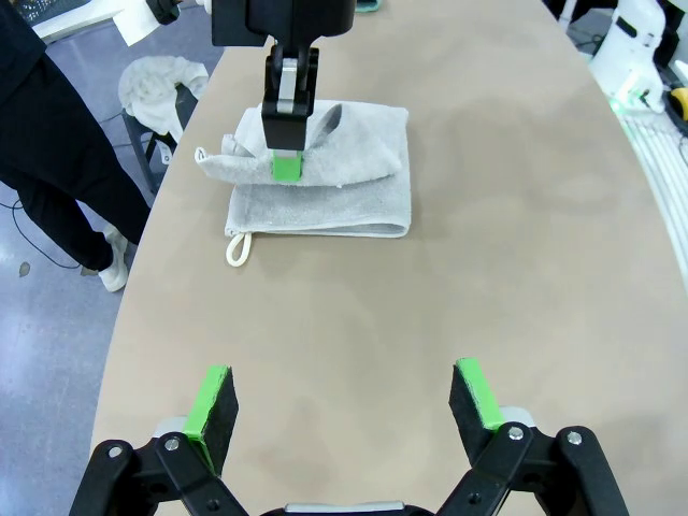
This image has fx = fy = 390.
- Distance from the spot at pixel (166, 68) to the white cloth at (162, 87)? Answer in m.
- ~0.082 metres
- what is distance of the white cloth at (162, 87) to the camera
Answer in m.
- ~1.152 metres
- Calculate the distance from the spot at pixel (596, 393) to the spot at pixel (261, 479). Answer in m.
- ~0.289 metres
